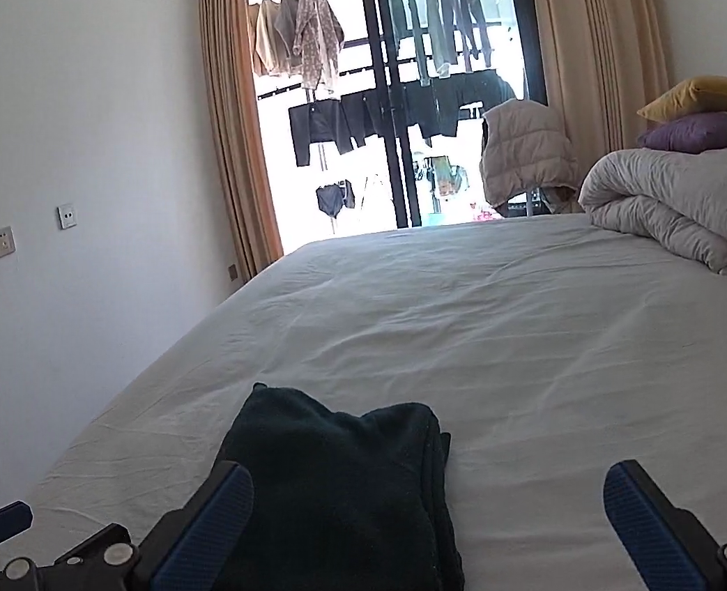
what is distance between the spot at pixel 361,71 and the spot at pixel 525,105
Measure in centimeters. 187.3 centimeters.
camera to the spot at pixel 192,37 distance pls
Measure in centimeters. 219.5 centimeters.
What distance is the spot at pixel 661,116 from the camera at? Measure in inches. 44.9 inches.
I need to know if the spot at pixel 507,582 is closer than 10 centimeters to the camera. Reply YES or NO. NO.
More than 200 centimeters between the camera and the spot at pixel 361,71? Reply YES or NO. YES.
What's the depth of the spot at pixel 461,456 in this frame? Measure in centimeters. 41.6 centimeters.
